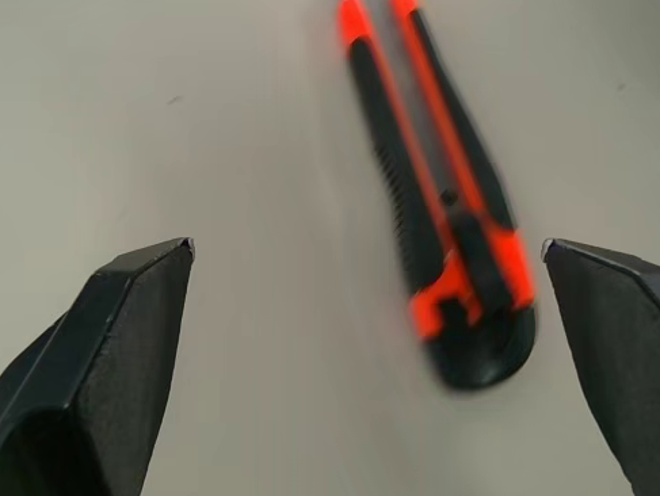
From the lens, the spot at pixel (125, 439) is about 0.071 m away.
Measured from the camera, the farther of the spot at pixel (49, 363) and the spot at pixel (451, 353) is the spot at pixel (451, 353).
The distance between the lens and the spot at pixel (651, 401) is 0.072 m.
